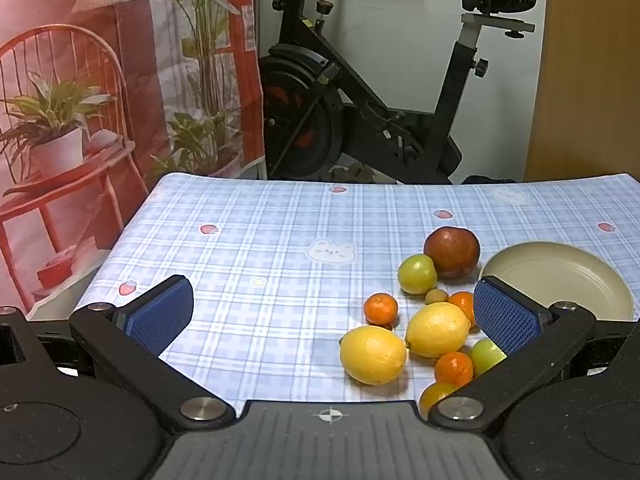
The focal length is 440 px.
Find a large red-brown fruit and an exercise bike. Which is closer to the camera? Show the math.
Large red-brown fruit: pixel (451, 247), depth: about 51.0 cm
Exercise bike: pixel (311, 126), depth: about 153.5 cm
Compare the depths: 51.0 < 153.5
Closer to the camera: large red-brown fruit
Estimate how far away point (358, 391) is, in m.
0.393
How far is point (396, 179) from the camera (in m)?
1.631
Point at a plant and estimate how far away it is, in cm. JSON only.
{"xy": [58, 107], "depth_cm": 84.6}
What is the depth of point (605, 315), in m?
0.439
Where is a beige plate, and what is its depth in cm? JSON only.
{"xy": [545, 271], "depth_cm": 52.4}
